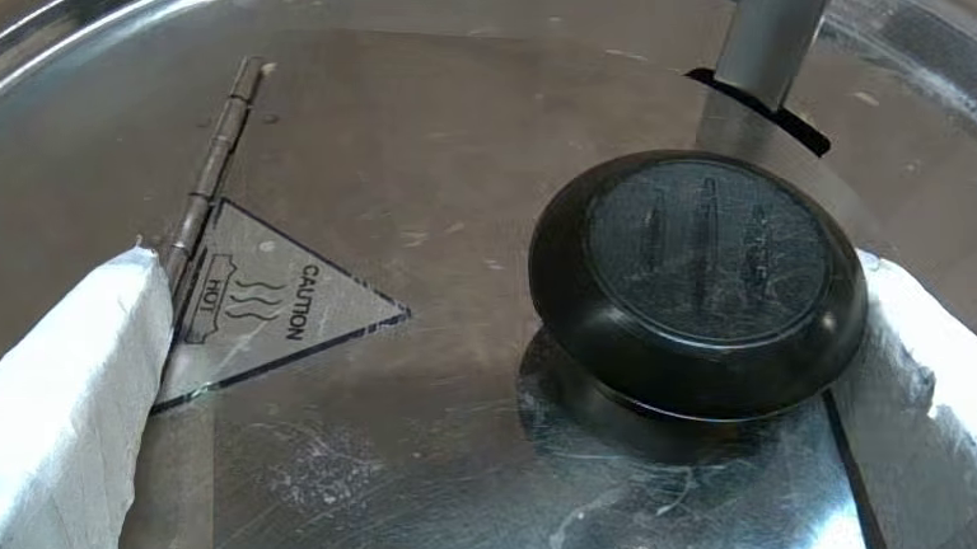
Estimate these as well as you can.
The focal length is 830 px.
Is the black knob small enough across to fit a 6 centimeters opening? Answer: yes
